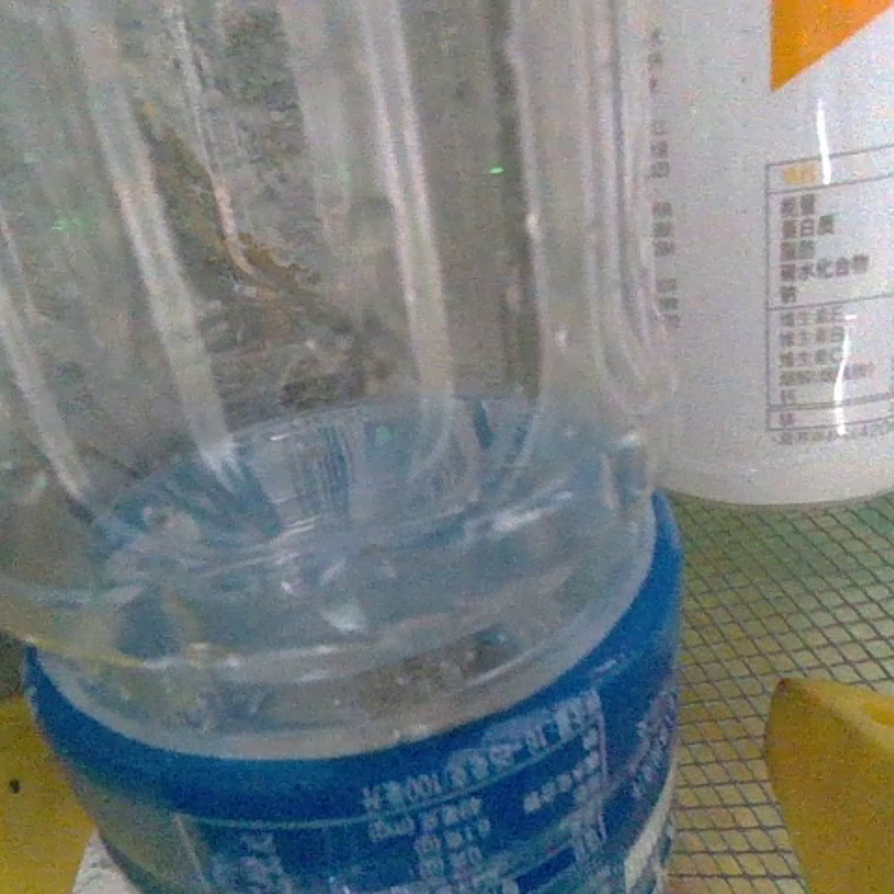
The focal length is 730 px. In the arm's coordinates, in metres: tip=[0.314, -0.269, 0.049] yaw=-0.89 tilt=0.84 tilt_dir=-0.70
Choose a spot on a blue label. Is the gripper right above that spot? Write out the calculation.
Blue label: pixel (375, 783)
Spot straight below the gripper: (431, 723)
Error right in the picture ~ -0.029 m
Error up in the picture ~ 0.023 m, ignoring height (the point only appears below the landing spot because of the viewpoint)
Picture right, in the arm's axes = (cos(yaw), sin(yaw)) = (cos(-0.89), sin(-0.89)) = (0.629, -0.777)
Picture up, in the arm's axes = (-sin(yaw), cos(yaw)) = (0.777, 0.629)
Move = error right * picture right + error up * picture up = -0.029 * (0.629, -0.777) + 0.023 * (0.777, 0.629) = (0.000, 0.037) m
Goal = tip + move = (0.314, -0.269) + (0.000, 0.037) = (0.314, -0.232) m
Distance to move = sqrt(0.000**2 + 0.037**2) = 0.037 m
Lined up (within 0.02 m)? 0.037 >= 0.02, so no
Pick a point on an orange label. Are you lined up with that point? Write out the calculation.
Orange label: pixel (809, 32)
Spot straight below the gripper: (431, 723)
Error right in the picture ~ 0.038 m
Error up in the picture ~ 0.081 m
Picture right, in the arm's axes = (cos(yaw), sin(yaw)) = (cos(-0.89), sin(-0.89)) = (0.629, -0.777)
Picture up, in the arm's axes = (-sin(yaw), cos(yaw)) = (0.777, 0.629)
Move = error right * picture right + error up * picture up = 0.038 * (0.629, -0.777) + 0.081 * (0.777, 0.629) = (0.087, 0.021) m
Goal = tip + move = (0.314, -0.269) + (0.087, 0.021) = (0.401, -0.248) m
Distance to move = sqrt(0.087**2 + 0.021**2) = 0.089 m
Lined up (within 0.02 m)? 0.089 >= 0.02, so no
